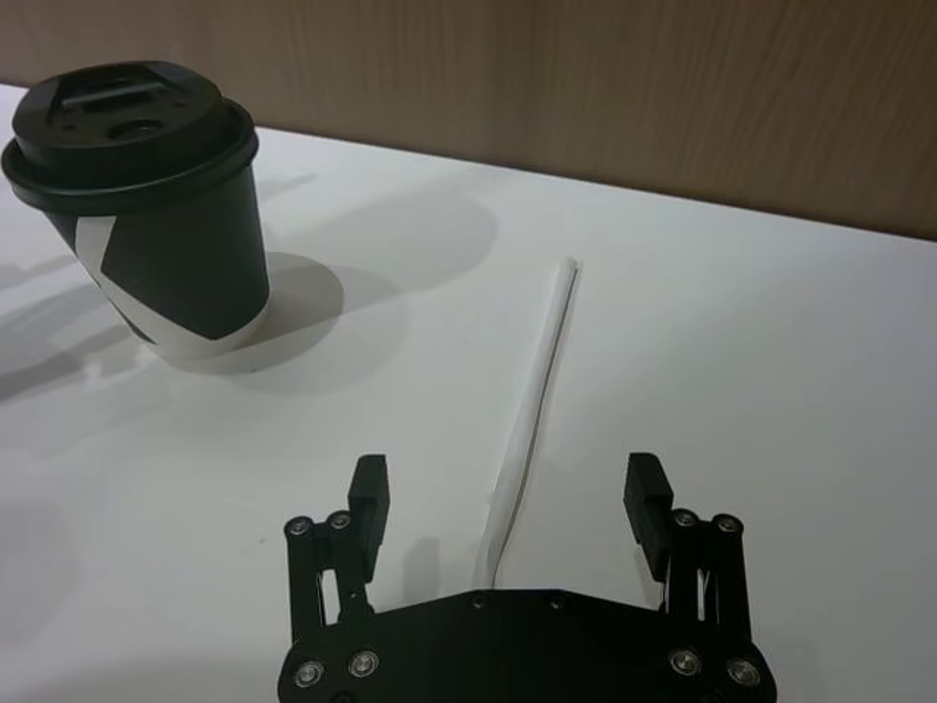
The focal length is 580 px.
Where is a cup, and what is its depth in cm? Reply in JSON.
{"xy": [132, 154], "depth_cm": 19.6}
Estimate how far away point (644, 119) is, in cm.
35.5
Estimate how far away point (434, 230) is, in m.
0.355
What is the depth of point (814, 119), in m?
0.323
